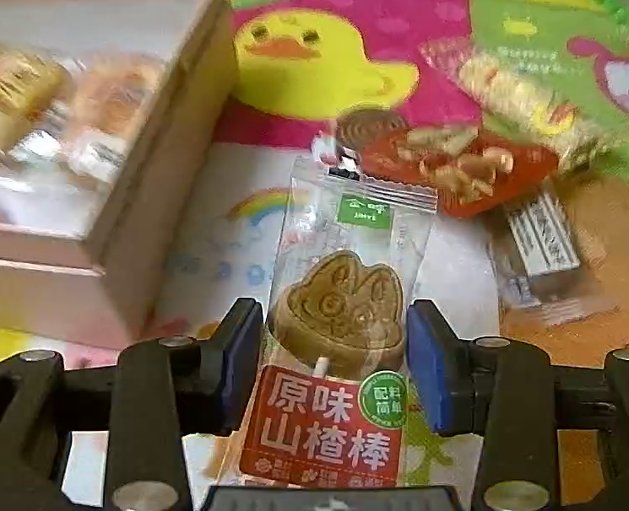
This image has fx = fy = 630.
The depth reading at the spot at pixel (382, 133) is 307 mm.
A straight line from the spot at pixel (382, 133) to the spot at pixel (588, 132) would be 105 mm long.
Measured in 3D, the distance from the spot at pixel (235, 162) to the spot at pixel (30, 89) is 119 mm.
